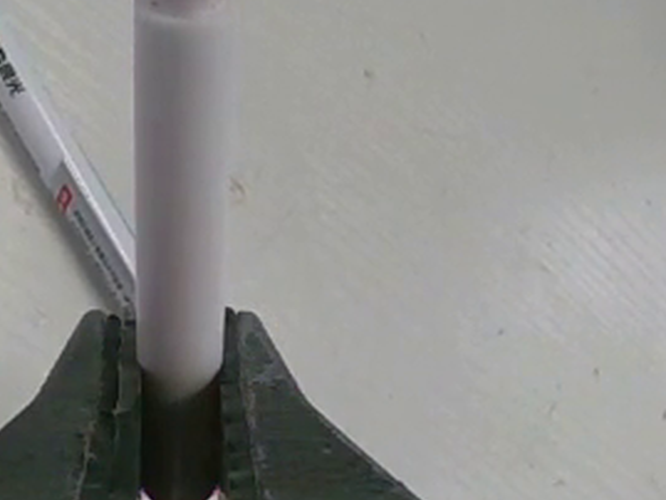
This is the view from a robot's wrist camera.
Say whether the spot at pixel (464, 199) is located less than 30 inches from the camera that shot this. yes
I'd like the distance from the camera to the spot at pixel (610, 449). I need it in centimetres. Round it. 31 centimetres
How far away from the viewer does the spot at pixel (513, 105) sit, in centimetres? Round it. 31 centimetres
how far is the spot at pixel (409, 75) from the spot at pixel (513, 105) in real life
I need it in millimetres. 38 millimetres
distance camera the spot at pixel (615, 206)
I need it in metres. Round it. 0.33 metres
